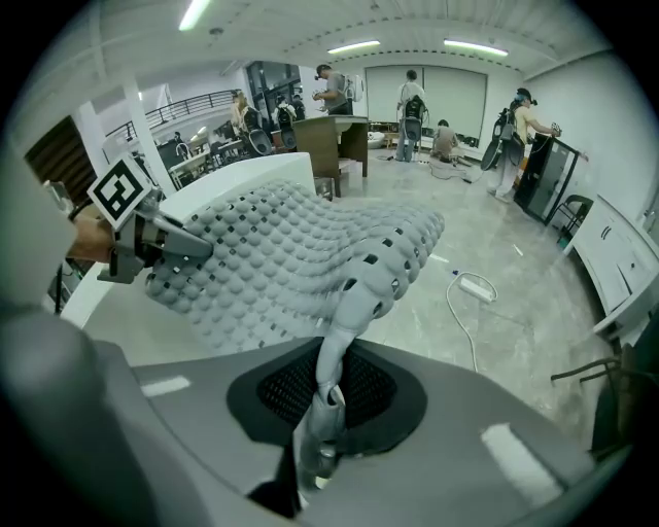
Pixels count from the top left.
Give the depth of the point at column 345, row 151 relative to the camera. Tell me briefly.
Its depth is about 1.8 m.
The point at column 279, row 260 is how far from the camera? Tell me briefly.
It's 0.2 m away.
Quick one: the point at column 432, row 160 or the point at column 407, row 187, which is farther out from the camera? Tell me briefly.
The point at column 432, row 160, it's more distant.
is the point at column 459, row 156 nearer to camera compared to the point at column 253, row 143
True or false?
False
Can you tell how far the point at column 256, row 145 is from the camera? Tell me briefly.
2.2 m or so.
